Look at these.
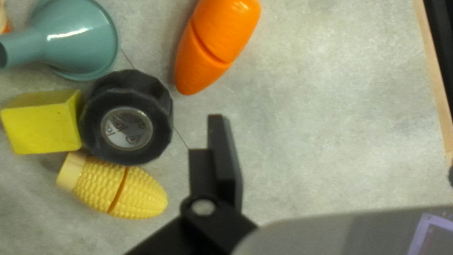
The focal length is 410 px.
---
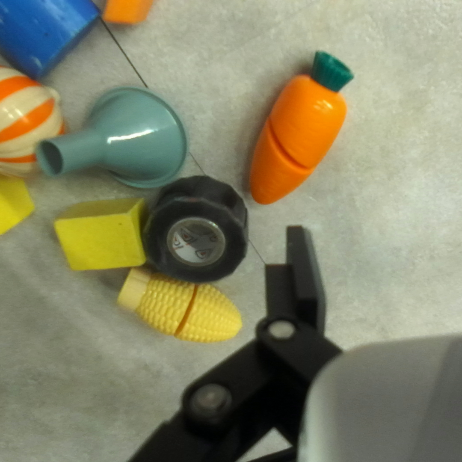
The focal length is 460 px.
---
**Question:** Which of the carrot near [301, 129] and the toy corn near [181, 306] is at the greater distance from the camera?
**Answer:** the toy corn

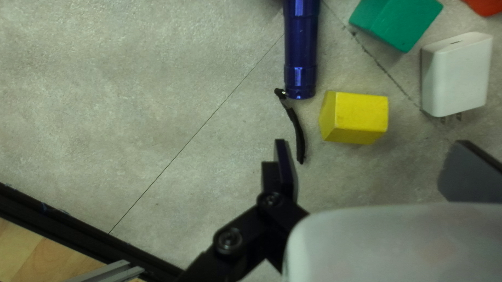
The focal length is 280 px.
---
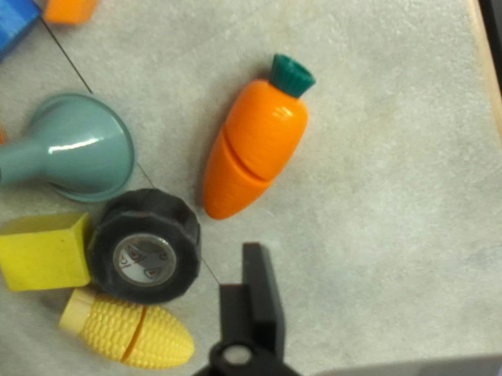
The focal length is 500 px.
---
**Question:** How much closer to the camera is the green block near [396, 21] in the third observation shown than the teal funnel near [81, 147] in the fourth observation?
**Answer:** 5.4 cm

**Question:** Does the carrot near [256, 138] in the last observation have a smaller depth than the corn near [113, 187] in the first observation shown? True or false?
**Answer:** true

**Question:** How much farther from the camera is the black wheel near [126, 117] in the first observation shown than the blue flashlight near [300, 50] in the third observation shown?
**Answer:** 5.2 cm

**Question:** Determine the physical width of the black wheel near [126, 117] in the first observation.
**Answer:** 5.3 cm

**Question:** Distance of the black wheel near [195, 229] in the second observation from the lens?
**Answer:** 24.4 cm

